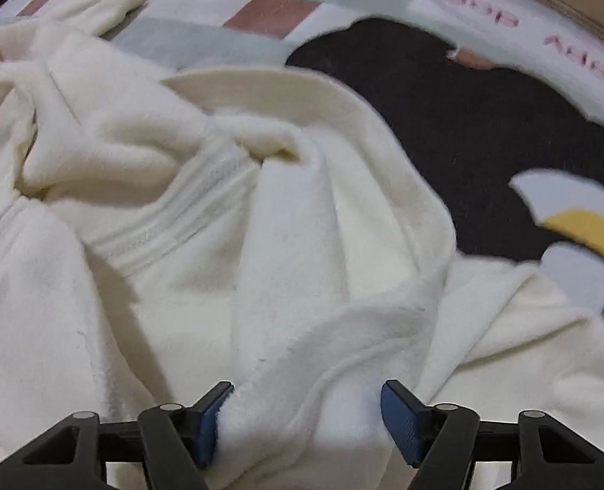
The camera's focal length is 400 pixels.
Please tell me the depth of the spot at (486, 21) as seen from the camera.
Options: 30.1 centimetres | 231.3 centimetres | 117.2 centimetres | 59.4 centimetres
30.1 centimetres

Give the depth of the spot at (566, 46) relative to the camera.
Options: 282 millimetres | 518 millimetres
282 millimetres

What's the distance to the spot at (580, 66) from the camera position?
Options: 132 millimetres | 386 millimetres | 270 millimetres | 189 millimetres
270 millimetres

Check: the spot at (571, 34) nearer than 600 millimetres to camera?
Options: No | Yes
Yes

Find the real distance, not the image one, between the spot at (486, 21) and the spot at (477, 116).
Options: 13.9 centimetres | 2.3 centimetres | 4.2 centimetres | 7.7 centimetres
13.9 centimetres

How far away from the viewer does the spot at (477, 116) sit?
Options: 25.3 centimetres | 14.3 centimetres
25.3 centimetres

